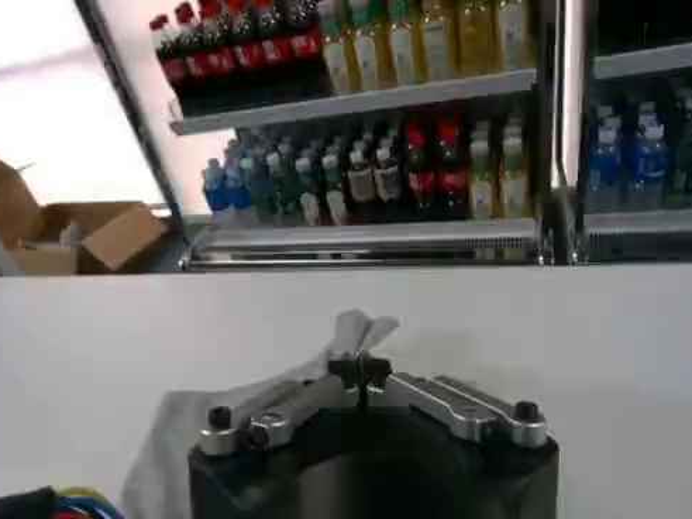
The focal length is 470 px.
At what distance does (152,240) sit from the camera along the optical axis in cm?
206.5

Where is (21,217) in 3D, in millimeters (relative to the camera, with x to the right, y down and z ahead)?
(-1645, -211, 2352)

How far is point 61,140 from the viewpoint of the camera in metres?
2.22

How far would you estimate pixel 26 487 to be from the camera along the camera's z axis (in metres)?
0.25

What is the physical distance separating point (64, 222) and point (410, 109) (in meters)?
2.06

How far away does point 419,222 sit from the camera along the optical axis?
1140mm

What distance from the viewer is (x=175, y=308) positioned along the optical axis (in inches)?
14.39

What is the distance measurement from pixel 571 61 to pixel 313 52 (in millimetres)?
528

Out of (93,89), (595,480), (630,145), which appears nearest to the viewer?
(595,480)

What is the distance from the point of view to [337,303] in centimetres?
32.6

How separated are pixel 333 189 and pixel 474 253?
381 millimetres

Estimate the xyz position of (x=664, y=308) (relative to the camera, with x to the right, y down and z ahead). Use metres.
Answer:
(0.179, 0.027, 0.259)

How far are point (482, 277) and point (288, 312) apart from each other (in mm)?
137

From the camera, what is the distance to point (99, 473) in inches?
9.80

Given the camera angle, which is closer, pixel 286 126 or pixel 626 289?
pixel 626 289

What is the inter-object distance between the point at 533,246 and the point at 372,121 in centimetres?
53.8

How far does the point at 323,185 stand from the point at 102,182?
1.59 meters

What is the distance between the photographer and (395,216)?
1156mm

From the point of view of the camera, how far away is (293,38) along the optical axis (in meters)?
1.02

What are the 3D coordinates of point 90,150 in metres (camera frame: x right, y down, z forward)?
(-1.200, -0.513, 2.192)

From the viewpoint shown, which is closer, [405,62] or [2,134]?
[405,62]

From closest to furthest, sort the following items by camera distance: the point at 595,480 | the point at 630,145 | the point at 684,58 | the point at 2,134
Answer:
the point at 595,480 → the point at 684,58 → the point at 630,145 → the point at 2,134

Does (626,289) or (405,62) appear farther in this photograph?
(405,62)
